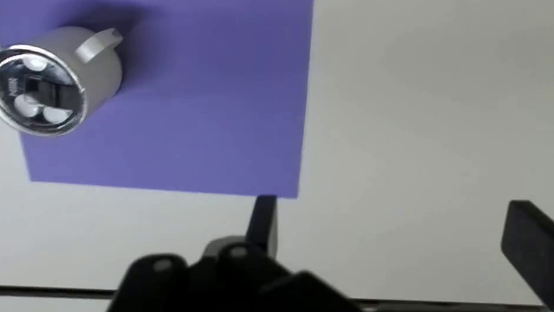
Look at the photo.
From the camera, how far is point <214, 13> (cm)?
Depth: 46.3cm.
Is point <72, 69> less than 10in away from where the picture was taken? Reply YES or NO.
NO
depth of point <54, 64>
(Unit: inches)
The depth is 15.4in.
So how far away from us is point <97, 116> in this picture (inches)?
Estimated at 20.3in.
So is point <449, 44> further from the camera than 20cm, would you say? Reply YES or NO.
YES
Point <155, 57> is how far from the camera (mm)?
It's roughly 485mm from the lens.
